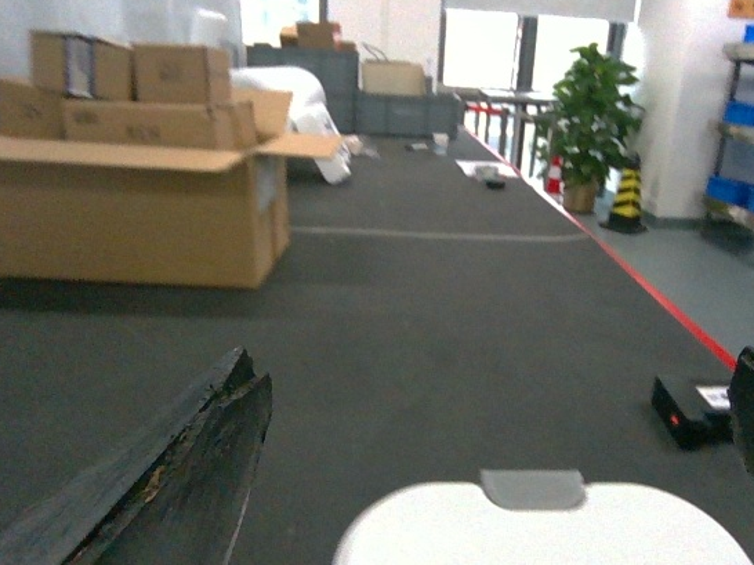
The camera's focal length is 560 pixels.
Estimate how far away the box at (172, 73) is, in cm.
95.3
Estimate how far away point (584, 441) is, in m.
0.665
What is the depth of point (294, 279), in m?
1.072
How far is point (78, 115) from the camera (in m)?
0.946
